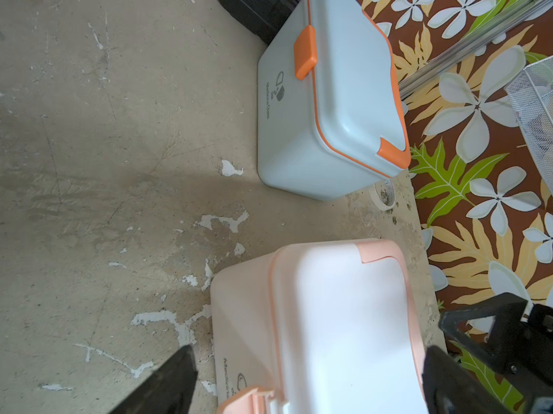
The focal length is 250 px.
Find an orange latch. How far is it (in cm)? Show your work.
Position in the image: (305, 45)
Endpoints: (304, 28), (306, 75)
Size in the image = √((306 − 304)² + (75 − 28)²) = 47 px
Physical size ≈ 5.0 cm
Distance = focal length × physical size / size in the image = 250 × 5.0 / 47 = 26.6 cm
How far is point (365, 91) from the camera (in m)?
0.28
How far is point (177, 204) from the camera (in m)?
0.27
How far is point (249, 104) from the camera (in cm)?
37.0
